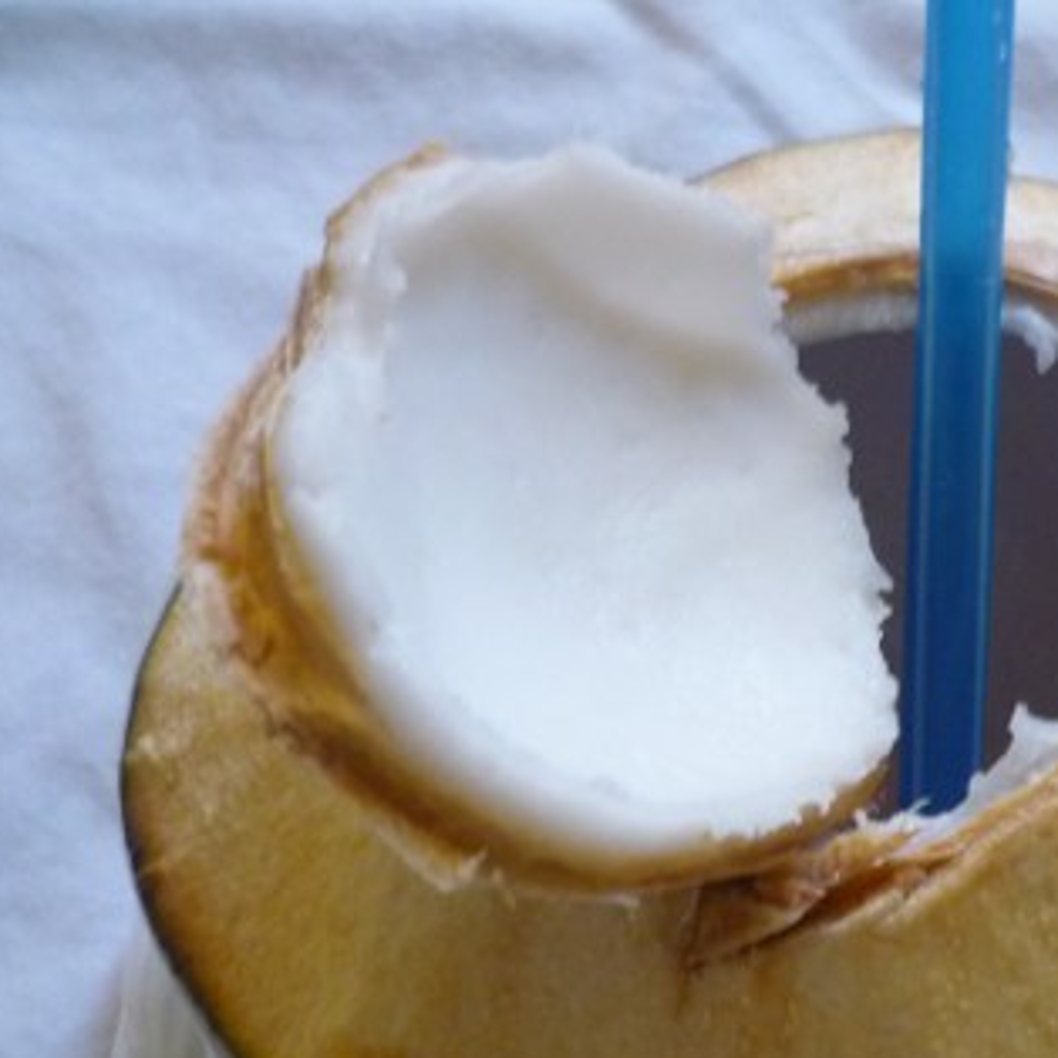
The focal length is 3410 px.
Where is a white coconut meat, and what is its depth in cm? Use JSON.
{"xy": [581, 510], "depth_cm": 35.5}
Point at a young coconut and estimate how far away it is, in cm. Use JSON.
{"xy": [924, 995], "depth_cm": 37.3}
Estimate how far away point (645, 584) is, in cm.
35.7
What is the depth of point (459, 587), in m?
0.34
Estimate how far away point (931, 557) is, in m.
0.42
